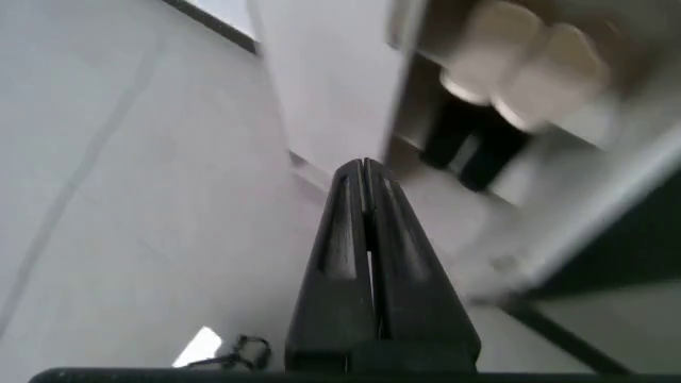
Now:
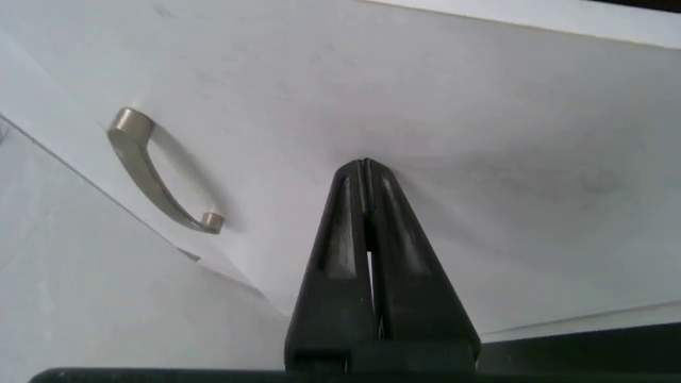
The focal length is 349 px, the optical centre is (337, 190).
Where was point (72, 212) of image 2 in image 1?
[209, 109]
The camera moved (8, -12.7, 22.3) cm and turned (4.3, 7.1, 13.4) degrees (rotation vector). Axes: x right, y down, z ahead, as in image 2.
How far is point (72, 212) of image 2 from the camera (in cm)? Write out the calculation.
In image 1: (209, 109)
Lens distortion: small
Without the rotation = (209, 109) rotated by (-4.3, -7.1, -13.4) degrees = (146, 170)
Parallax in x = 146 - 72 = 74 px
Pixels from centre = 146 - 337 = -191 px
Depth = (focal length * move right - pixels from centre * move ahead) / parallax = (349 * 8 - (-191) * 22.3) / 74 = (2792 - (-4259.3)) / 74 = 7051.3 / 74 = 95.3 cm
